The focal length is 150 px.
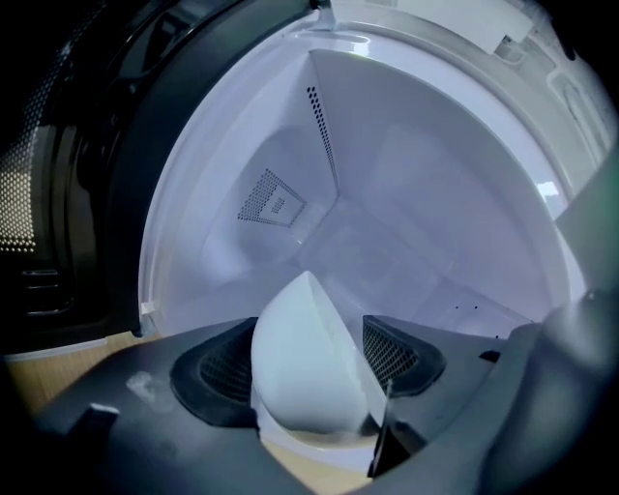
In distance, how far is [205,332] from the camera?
57mm

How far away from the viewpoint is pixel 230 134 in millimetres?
46

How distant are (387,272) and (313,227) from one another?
0.168m

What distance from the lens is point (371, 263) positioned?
27.0 cm

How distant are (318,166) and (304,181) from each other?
0.029 metres

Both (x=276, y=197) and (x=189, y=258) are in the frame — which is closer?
(x=189, y=258)

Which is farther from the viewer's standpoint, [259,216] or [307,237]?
[307,237]

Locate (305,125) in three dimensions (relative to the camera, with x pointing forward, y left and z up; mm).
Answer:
(74, 4, 74)

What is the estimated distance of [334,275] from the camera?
290mm

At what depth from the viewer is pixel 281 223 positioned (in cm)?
20.6

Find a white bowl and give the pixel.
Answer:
[305, 359]

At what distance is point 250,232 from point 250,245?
16mm

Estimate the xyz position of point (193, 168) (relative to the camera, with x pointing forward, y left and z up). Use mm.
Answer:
(46, 48, 31)

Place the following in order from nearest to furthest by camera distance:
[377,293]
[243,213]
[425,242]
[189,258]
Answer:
[189,258]
[243,213]
[425,242]
[377,293]

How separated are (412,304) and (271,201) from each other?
1.035ft

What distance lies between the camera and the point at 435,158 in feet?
0.272

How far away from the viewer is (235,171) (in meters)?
0.061

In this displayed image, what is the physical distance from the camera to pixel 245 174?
95 millimetres
